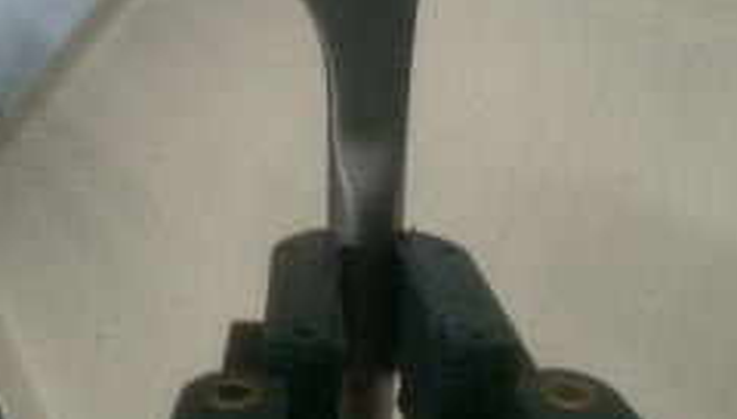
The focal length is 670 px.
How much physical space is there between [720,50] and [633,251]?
0.200 feet

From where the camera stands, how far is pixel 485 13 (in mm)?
232

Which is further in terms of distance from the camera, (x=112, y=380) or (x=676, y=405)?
(x=112, y=380)

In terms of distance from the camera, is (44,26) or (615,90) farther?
(44,26)

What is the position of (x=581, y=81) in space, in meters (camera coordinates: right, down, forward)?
(0.062, -0.037, 0.205)

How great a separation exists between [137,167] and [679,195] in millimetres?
206

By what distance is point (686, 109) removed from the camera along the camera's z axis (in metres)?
0.19

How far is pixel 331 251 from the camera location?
8.4 cm

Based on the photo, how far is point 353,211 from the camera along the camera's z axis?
0.08 m

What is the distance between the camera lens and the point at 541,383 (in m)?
0.07

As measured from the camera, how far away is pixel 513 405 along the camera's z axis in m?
0.07

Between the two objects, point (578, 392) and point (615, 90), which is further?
point (615, 90)

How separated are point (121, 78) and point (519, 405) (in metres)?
0.29

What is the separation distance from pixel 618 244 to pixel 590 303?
17mm

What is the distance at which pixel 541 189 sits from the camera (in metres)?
0.20

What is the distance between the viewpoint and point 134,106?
0.983ft

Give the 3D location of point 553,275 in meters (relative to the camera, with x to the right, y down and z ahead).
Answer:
(0.049, 0.018, 0.183)

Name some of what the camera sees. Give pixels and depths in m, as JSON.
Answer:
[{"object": "tray", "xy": [652, 180], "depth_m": 0.183}, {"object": "knife", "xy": [353, 23], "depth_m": 0.077}]
